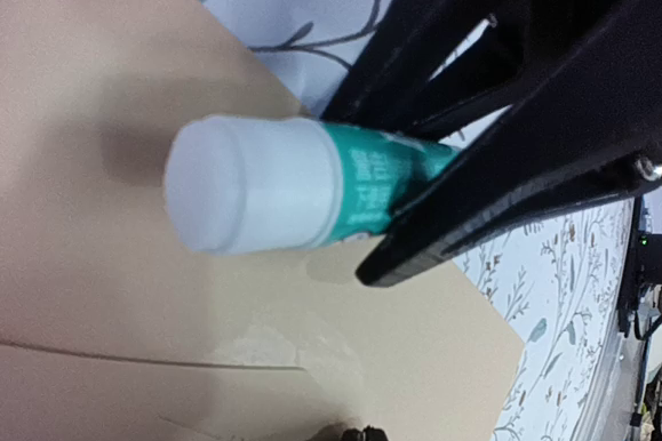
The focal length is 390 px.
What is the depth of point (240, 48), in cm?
7.2
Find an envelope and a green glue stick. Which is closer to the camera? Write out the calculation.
Envelope: at (158, 362), depth ≈ 6.3 cm
Green glue stick: at (253, 185), depth ≈ 4.1 cm
Comparison: 4.1 < 6.3
Closer to the camera: green glue stick
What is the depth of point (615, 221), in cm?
32.5
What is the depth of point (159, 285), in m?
0.063
